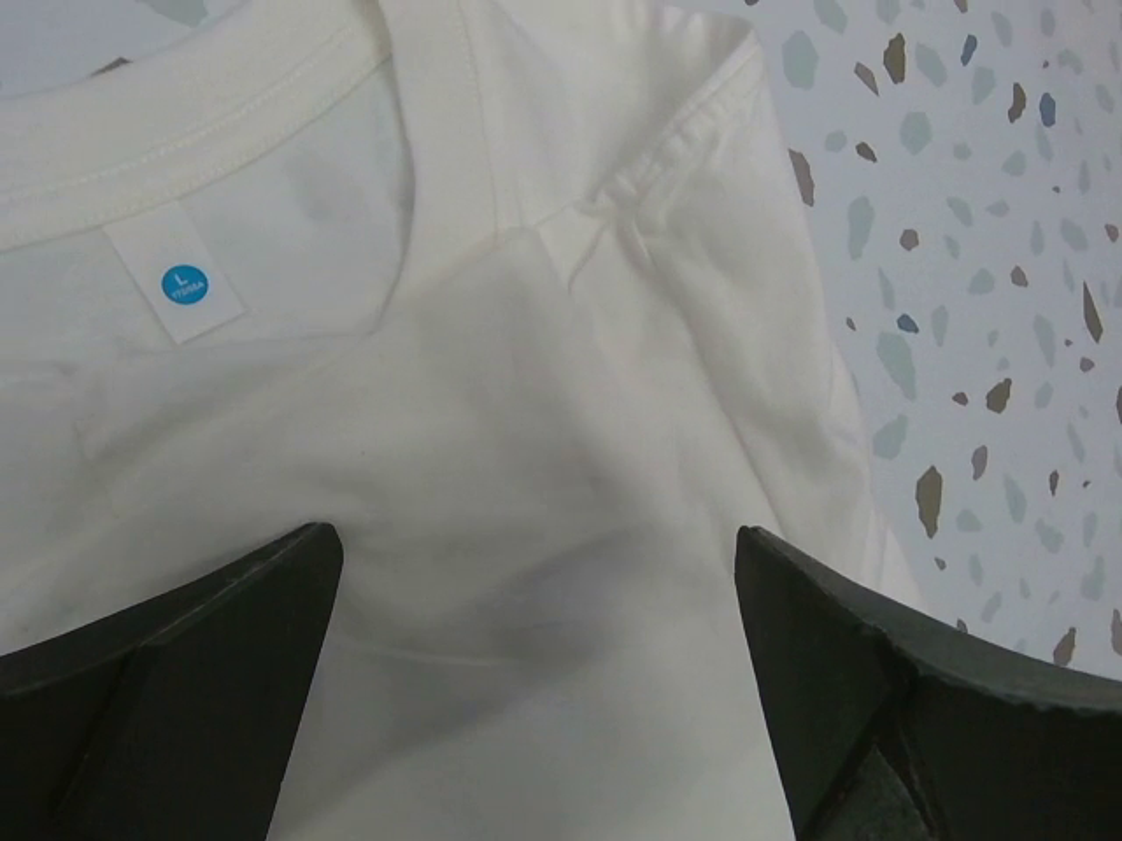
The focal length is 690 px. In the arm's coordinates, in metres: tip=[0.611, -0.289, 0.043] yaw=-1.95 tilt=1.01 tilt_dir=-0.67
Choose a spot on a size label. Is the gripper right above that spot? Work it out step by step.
Size label: at (162, 249)
Going straight down, the gripper lands at: (500, 534)
Gap right in the image ≈ -0.076 m
Gap up in the image ≈ 0.060 m
Image right, in the arm's axes = (cos(yaw), sin(yaw)) = (cos(-1.95), sin(-1.95)) = (-0.370, -0.929)
Image up, in the arm's axes = (-sin(yaw), cos(yaw)) = (0.929, -0.370)
Move = gap right × image right + gap up × image up = -0.076 × (-0.370, -0.929) + 0.060 × (0.929, -0.370) = (0.084, 0.048) m
Target = tip + move = (0.611, -0.289) + (0.084, 0.048) = (0.695, -0.241) m
Length of the move = √(0.084² + 0.048²) = 0.097 m
Lined up (within 0.02 m)? 0.097 ≥ 0.02, so no
